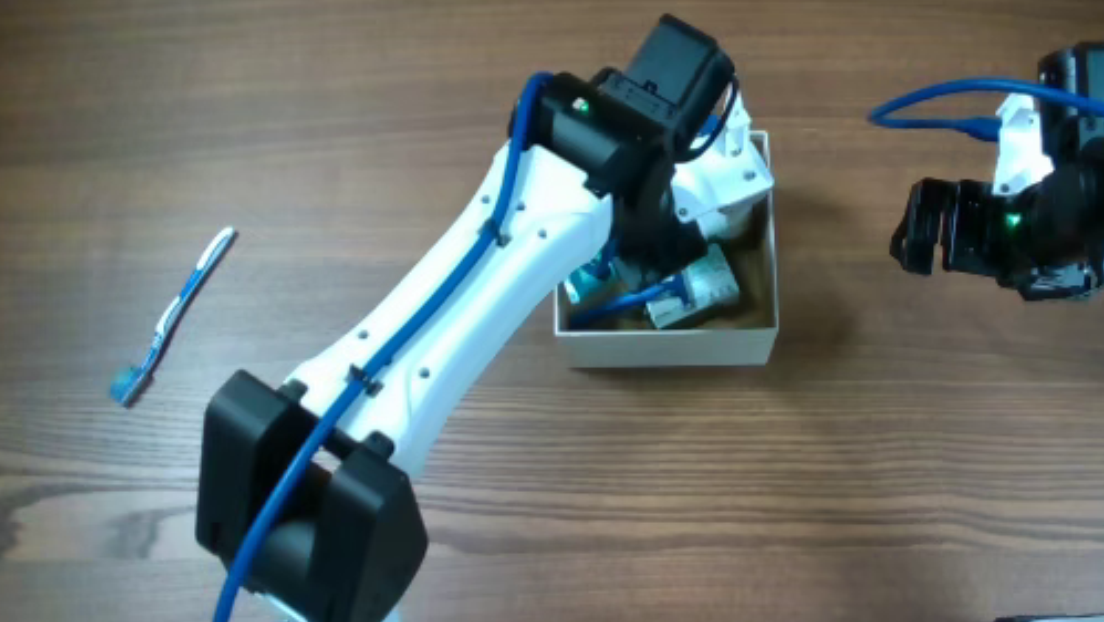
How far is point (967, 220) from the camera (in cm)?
70.1
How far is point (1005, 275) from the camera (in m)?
0.70
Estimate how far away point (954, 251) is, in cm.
69.6
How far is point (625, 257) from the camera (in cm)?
69.9
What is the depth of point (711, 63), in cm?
60.2
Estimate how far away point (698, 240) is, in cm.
69.4
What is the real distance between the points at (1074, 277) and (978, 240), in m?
0.08
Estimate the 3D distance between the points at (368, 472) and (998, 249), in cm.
45.7
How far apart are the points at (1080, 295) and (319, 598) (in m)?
0.56
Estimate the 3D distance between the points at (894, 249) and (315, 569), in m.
0.50
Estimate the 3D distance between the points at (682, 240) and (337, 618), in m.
0.35
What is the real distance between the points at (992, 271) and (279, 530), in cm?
48.8
